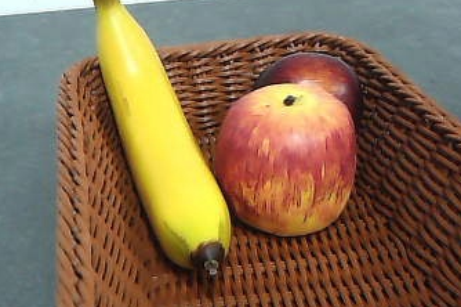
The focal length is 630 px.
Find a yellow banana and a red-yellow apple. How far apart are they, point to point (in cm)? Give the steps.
Yellow banana: at (174, 181), depth ~ 29.4 cm
Red-yellow apple: at (285, 155), depth ~ 28.7 cm
Gap in the image plane ~ 5.2 cm
Depth gap = 29.4 - 28.7 = 0.7 cm
Total distance = sqrt(gap in the image plane**2 + depth gap**2) = sqrt(5.2**2 + 0.7**2) = 5.2 cm
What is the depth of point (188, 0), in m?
0.70
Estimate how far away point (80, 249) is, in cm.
24.0
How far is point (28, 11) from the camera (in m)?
0.69
